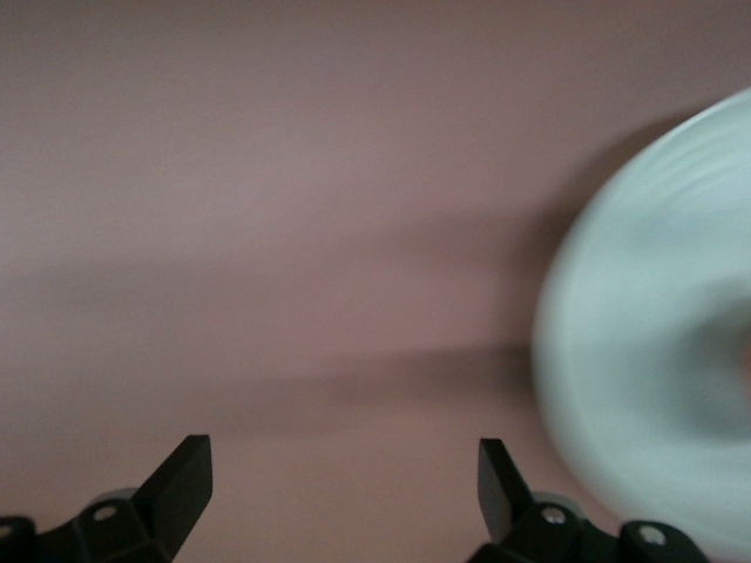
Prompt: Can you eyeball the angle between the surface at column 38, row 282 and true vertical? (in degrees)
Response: 90

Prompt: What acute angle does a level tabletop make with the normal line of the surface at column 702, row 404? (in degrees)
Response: 89

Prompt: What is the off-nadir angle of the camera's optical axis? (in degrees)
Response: 12

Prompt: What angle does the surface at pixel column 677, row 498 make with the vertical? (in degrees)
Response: 64

